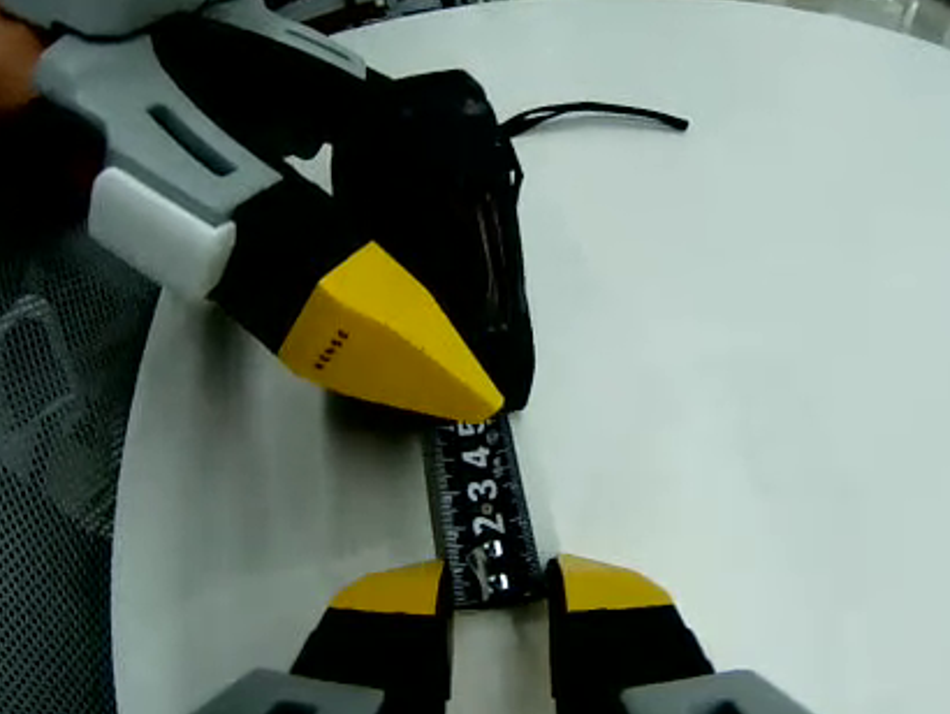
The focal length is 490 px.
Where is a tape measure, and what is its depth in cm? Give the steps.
Location: (478, 499)
Opposite edges: (434, 524), (525, 504)
Apparent size = √((525 - 434)² + (524 - 504)²) = 93 px
True size ≈ 2.4 cm
Depth = focal length · true size / apparent size = 490 · 2.4 / 93 = 12.6 cm
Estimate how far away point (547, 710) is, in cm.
10.1
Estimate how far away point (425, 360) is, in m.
0.100
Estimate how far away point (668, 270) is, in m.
0.186
